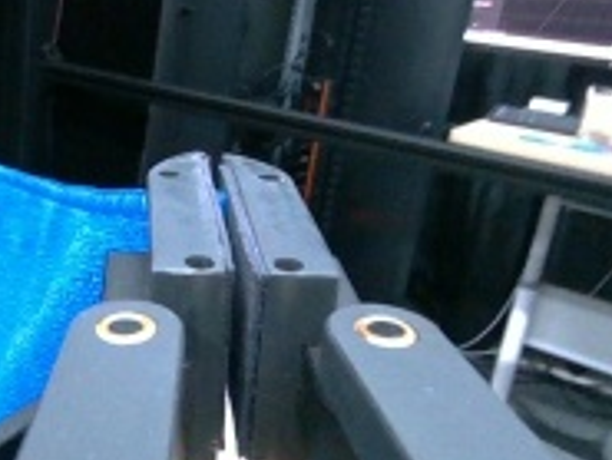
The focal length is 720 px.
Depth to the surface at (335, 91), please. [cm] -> 211.7 centimetres from the camera.
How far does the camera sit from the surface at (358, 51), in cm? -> Around 206.7 centimetres.
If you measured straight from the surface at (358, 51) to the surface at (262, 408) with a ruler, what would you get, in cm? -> Roughly 205.6 centimetres.
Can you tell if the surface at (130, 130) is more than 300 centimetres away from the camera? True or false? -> False.
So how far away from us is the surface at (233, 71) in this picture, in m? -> Maybe 1.599 metres.
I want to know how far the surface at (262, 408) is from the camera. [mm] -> Close to 84 millimetres.
